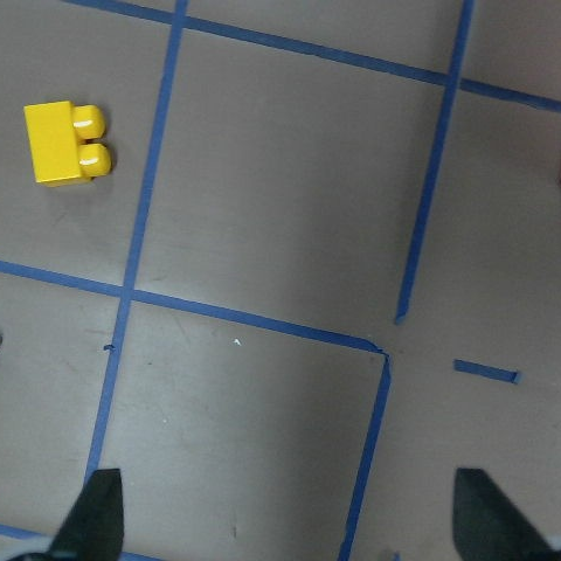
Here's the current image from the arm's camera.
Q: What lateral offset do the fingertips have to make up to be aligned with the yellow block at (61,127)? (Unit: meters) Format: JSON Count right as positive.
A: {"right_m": -0.168}
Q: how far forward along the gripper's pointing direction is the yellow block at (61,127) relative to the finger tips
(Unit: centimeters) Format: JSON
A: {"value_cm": 29.7}
